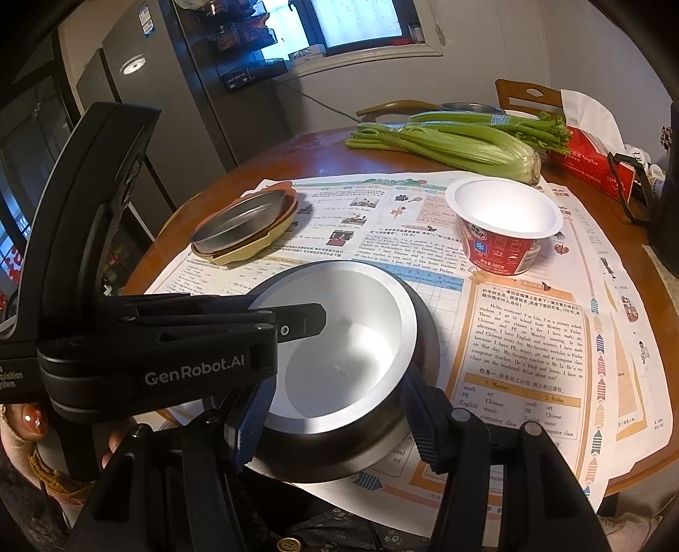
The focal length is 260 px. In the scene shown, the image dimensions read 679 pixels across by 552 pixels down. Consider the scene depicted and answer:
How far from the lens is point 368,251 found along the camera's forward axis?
0.248 m

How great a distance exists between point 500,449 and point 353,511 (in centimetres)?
10.0

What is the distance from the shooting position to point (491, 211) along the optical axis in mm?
213

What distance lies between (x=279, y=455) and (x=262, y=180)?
1.713 feet

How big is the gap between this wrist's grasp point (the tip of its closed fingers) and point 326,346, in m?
0.039

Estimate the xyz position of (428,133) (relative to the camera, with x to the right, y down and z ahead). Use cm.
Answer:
(15.1, -26.9, 35.1)

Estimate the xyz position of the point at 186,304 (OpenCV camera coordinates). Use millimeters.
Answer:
(-90, 5, 138)

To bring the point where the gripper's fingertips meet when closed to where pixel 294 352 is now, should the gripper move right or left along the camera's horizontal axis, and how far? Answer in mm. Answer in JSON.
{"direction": "left", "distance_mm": 29}

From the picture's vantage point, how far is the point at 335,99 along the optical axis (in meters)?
1.128

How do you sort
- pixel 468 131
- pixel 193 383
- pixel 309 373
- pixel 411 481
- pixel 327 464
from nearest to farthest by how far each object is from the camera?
pixel 193 383 → pixel 327 464 → pixel 411 481 → pixel 309 373 → pixel 468 131

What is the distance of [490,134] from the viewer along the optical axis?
273 millimetres

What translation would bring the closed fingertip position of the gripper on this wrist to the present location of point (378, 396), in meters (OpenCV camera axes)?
(0.015, 0.004, -0.031)

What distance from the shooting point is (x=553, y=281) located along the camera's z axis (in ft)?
0.558

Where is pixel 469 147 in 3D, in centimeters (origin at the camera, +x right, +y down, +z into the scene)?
(19.3, -21.8, 30.0)

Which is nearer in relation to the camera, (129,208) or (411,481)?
(411,481)

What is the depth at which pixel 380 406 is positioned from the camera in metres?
0.098

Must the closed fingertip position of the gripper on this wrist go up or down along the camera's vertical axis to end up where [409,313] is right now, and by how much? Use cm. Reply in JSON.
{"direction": "up", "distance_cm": 2.8}

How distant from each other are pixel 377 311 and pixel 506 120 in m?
0.424

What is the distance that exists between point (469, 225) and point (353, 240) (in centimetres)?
12.5

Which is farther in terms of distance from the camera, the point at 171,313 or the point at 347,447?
the point at 171,313

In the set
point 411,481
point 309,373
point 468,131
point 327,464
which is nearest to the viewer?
point 327,464

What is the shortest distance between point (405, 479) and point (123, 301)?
0.185 m

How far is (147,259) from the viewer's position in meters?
0.411

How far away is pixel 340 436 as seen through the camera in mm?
96

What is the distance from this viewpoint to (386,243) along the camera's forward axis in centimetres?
24.9

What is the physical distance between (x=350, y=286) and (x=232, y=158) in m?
1.054

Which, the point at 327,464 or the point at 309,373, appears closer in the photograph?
the point at 327,464
